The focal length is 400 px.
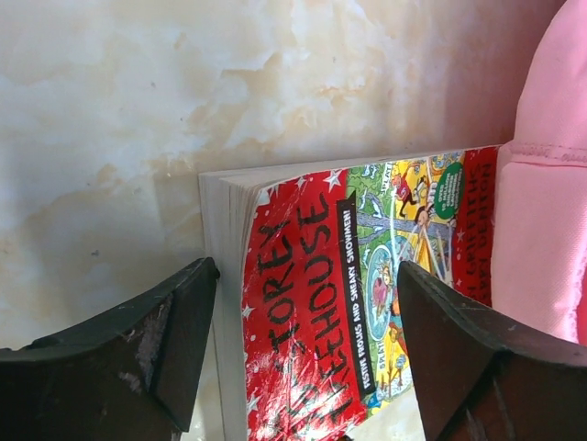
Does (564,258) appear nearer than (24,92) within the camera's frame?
No

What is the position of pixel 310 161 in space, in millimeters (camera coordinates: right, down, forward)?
(8, -27, 180)

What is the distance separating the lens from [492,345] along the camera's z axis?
0.237 feet

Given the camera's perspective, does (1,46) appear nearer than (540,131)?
Yes

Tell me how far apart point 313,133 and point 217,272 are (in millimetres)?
75

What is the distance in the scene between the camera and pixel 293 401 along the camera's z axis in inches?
6.31

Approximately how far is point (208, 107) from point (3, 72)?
61 millimetres

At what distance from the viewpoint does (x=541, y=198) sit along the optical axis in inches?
6.62

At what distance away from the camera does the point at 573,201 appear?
156 mm

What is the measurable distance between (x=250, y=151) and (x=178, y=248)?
0.047 meters

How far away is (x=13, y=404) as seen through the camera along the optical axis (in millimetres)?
52

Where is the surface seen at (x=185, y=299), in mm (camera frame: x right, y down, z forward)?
(-30, 22, 112)

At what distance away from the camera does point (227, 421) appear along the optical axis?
0.163 metres

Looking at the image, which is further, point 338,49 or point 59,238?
point 338,49

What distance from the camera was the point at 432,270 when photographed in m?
0.200

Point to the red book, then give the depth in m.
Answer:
[313, 303], 0.156 m

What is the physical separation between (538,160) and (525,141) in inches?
0.50

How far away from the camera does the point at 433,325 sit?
0.342 feet
